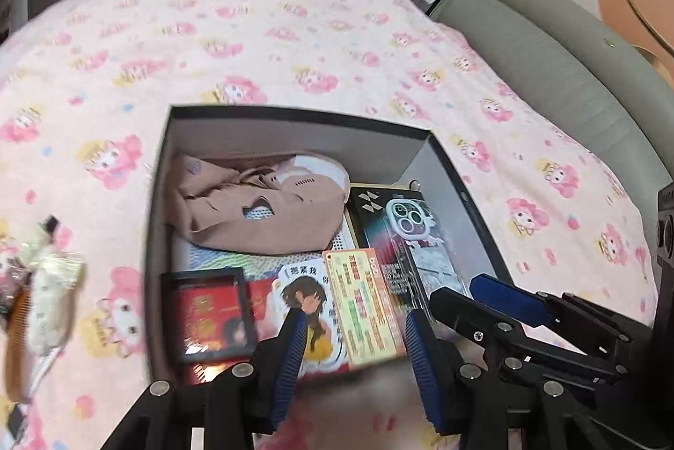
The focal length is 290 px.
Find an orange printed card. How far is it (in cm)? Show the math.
Location: (365, 308)
Endpoints: (351, 250), (378, 361)
Apparent size = √((378 − 351)² + (361 − 250)²) = 114 px
True size ≈ 10.4 cm
Distance from the camera = focal length × true size / apparent size = 290 × 10.4 / 114 = 26.5 cm
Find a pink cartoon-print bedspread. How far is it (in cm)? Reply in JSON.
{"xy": [271, 31], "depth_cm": 50.8}
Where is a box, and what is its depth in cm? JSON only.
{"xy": [304, 114], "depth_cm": 25.6}
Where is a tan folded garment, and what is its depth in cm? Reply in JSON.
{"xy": [257, 205], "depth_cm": 25.3}
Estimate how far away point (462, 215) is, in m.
0.303
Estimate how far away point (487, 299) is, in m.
0.168
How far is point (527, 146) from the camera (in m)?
0.508
